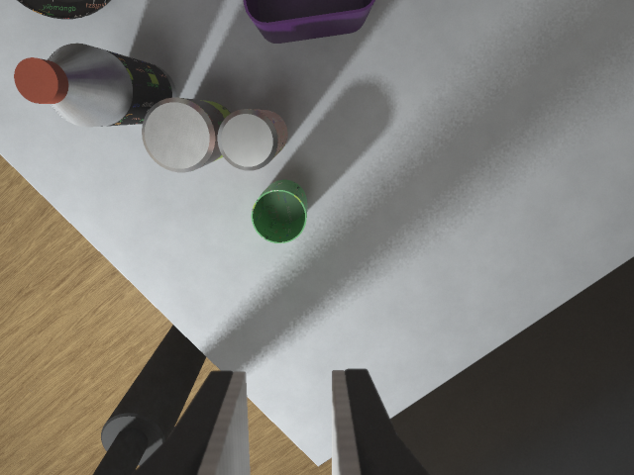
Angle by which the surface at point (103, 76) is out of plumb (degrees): 26°
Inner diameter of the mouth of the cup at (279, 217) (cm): 5.5 cm
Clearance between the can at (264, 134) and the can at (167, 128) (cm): 0.5 cm
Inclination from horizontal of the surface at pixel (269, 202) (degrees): 0°
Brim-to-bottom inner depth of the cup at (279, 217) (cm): 7.6 cm
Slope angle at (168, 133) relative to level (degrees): 0°
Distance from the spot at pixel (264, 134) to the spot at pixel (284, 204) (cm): 15.8 cm
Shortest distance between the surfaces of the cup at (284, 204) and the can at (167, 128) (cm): 5.8 cm
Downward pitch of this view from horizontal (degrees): 74°
